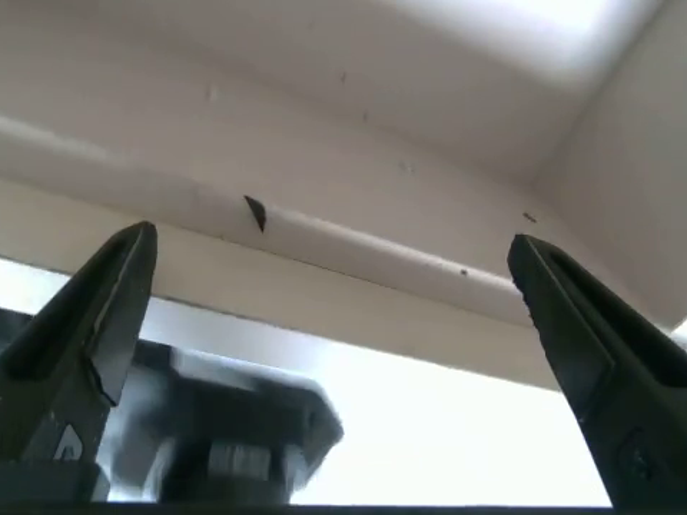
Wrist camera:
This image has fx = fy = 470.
**If I drew a straight line from the surface at column 653, row 424 to the surface at column 440, row 100, how long would it be (centimeters)?**
22.5 cm.

**Work out whether the surface at column 680, row 402 or the surface at column 420, row 103 is the more distant one.**
The surface at column 420, row 103.

**What's the z-distance of the surface at column 653, row 424 from the camera (centimeters)?**
8.0 cm.

**Are the camera and the surface at column 312, row 92 separated by more than 40 cm? Reply YES or NO.**
NO.

**How far are the surface at column 420, row 103 and the surface at column 581, row 332 from each other (centimeters)?**
20.1 cm.

**Which has the larger distance to the camera, the surface at column 581, row 332 or the surface at column 440, row 100?**
The surface at column 440, row 100.

**Estimate how far the surface at column 312, row 92 lies from the surface at column 680, row 402 in the physical scene. I need it in centimeters.**
22.4 cm.

